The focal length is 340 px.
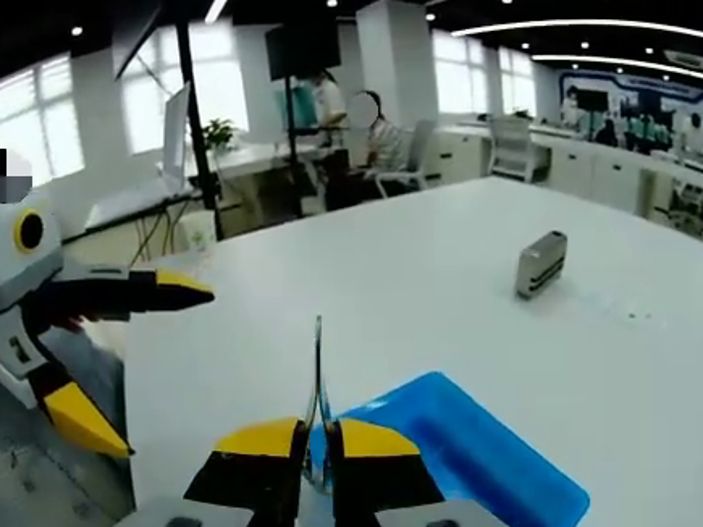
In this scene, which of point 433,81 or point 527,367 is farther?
point 433,81

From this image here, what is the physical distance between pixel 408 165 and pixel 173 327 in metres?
2.063

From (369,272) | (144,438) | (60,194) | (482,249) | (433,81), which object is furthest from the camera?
(433,81)

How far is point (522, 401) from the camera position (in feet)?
0.903

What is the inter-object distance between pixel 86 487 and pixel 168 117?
0.917 metres

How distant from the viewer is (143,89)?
306.4 centimetres

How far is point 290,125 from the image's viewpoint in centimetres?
175.7

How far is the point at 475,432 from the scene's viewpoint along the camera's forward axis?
217mm

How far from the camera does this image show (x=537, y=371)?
1.013ft

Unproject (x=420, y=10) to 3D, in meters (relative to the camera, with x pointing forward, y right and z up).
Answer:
(3.326, 0.961, 3.110)

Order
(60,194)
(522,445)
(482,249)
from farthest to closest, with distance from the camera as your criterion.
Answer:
1. (60,194)
2. (482,249)
3. (522,445)

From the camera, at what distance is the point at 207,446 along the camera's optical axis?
247 mm

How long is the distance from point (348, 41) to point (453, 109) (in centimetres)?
210.6

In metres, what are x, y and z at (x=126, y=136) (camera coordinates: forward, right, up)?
(3.149, -2.589, 1.490)

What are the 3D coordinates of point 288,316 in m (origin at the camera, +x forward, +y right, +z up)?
(0.437, -0.082, -0.069)

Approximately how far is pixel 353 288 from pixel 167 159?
676 mm

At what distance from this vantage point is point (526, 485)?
0.173 m

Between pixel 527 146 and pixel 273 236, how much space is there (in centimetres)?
254.8

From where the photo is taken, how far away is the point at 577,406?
25.5cm

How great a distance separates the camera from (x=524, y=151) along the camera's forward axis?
249.2 centimetres

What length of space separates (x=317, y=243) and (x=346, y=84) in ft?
14.469

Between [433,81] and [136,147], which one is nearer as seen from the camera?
[136,147]

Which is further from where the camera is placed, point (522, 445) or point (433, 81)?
point (433, 81)
